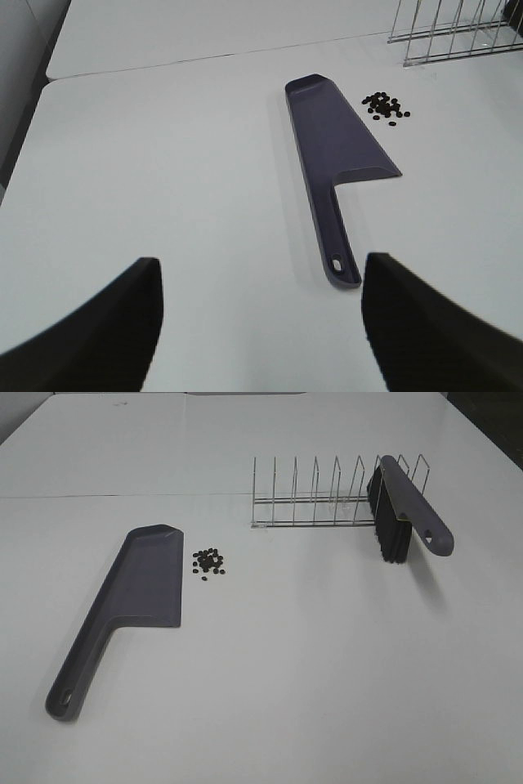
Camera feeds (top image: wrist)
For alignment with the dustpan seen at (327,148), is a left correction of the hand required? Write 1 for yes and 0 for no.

0

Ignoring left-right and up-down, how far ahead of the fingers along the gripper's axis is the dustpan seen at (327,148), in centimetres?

Roughly 39.7 centimetres

